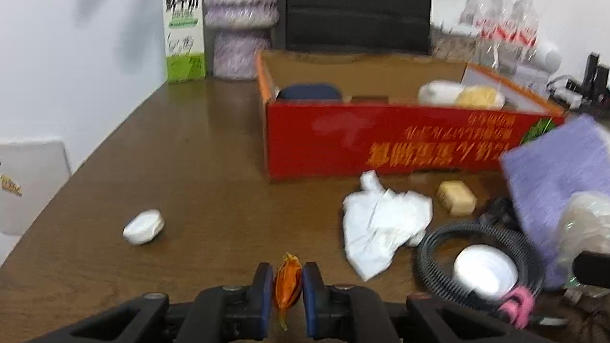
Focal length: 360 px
- closer to camera: the crumpled white tissue or the tan block?
- The crumpled white tissue is closest.
- depth from camera for the white lid
- Roughly 7.4 inches.
- How far from the camera would you say the red cardboard box is?
- Its depth is about 11.7 inches.
- What does the crumpled white tissue measure across?
- That'd be about 1.9 inches.
